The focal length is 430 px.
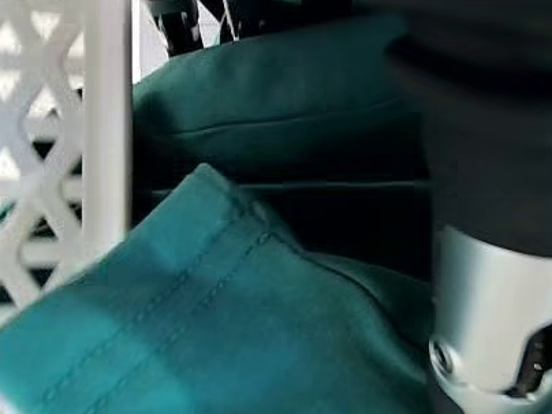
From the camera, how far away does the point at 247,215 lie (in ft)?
0.327

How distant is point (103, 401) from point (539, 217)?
8.8cm

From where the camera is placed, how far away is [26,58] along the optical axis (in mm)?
119

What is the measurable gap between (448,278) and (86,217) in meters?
0.089

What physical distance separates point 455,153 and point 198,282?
0.197 feet

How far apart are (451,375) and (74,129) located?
0.364 feet

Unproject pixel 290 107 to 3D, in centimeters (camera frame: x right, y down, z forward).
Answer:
(0.4, -2.8, 11.9)

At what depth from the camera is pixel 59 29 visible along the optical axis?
120 mm

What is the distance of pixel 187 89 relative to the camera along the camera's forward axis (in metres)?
0.122

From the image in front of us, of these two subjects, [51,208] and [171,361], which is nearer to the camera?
[171,361]

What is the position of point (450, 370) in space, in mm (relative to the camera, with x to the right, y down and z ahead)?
(35, 33, 85)

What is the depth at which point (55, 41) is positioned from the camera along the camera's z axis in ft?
0.393

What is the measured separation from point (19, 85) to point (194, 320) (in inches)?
3.18

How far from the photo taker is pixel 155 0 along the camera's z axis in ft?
0.367

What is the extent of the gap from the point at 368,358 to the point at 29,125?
105 mm

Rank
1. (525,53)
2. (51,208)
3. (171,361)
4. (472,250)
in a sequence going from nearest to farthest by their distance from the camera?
1. (525,53)
2. (472,250)
3. (171,361)
4. (51,208)

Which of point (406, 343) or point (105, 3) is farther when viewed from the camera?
point (105, 3)

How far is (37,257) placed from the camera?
116 mm

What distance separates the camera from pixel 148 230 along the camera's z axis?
99mm

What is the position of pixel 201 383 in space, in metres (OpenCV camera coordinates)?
(-0.016, 0.037, 0.092)

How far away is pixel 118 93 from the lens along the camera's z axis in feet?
0.385

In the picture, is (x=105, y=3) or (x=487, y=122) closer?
(x=487, y=122)

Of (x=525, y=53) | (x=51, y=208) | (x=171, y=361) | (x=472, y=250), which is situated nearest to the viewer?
(x=525, y=53)
